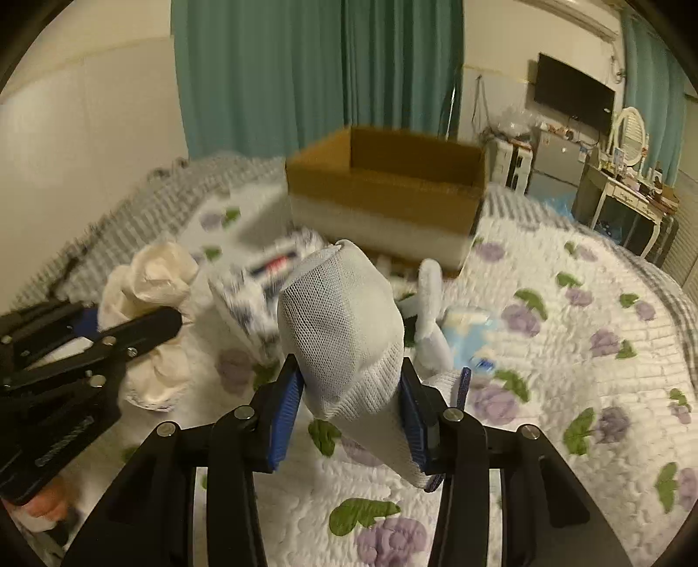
[request] What is the distance between the camera and the spot at pixel (x=349, y=490)?
[reply] 6.4 inches
[request] Is the cream sock near (x=148, y=284) more than 3 inches from where the picture was taken?
[reply] Yep
[request] From where this photo was taken, how far away is the spot at pixel (x=251, y=277)?
[reply] 8.2 inches
[request] If I drew a straight line from the cream sock near (x=148, y=284) to the spot at pixel (x=251, y=277), how long would it be?
[reply] 3.8 inches
